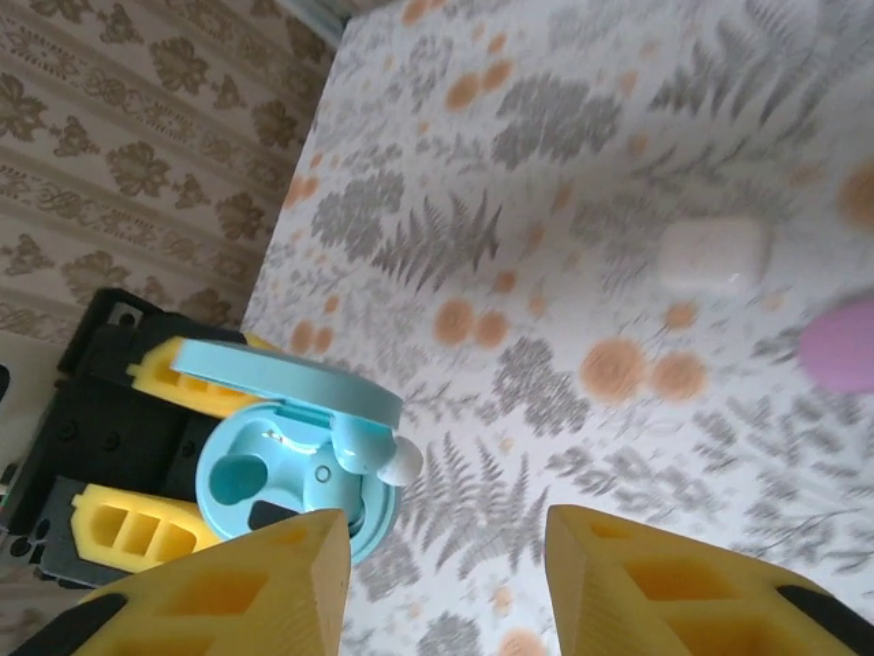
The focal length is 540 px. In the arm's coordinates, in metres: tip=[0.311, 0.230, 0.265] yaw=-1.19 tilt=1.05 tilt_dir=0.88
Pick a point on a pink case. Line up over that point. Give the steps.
Pink case: at (840, 342)
Where the gripper would land: (765, 549)
Error right in the image ~ 0.059 m
Error up in the image ~ 0.088 m
Image right, in the arm's axes = (cos(yaw), sin(yaw)) = (cos(-1.19), sin(-1.19)) = (0.372, -0.928)
Image up, in the arm's axes = (-sin(yaw), cos(yaw)) = (0.928, 0.372)
Move = error right * image right + error up * image up = 0.059 * (0.372, -0.928) + 0.088 * (0.928, 0.372) = (0.104, -0.022) m
New position = tip + move = (0.311, 0.230) + (0.104, -0.022) = (0.415, 0.208) m
Length of the move = sqrt(0.104**2 + (-0.022)**2) = 0.106 m
Lined up before moving (within 0.02 m)? 0.106 >= 0.02, so no
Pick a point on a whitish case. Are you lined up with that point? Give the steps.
Whitish case: at (710, 253)
Where the gripper would land: (765, 549)
Error right in the image ~ 0.015 m (measured parallel to the ground, though from here the point appears left of the landing spot)
Error up in the image ~ 0.157 m
Image right, in the arm's axes = (cos(yaw), sin(yaw)) = (cos(-1.19), sin(-1.19)) = (0.372, -0.928)
Image up, in the arm's axes = (-sin(yaw), cos(yaw)) = (0.928, 0.372)
Move = error right * image right + error up * image up = 0.015 * (0.372, -0.928) + 0.157 * (0.928, 0.372) = (0.151, 0.044) m
New position = tip + move = (0.311, 0.230) + (0.151, 0.044) = (0.462, 0.274) m
Length of the move = sqrt(0.151**2 + 0.044**2) = 0.157 m
Lined up (within 0.02 m)? 0.157 >= 0.02, so no
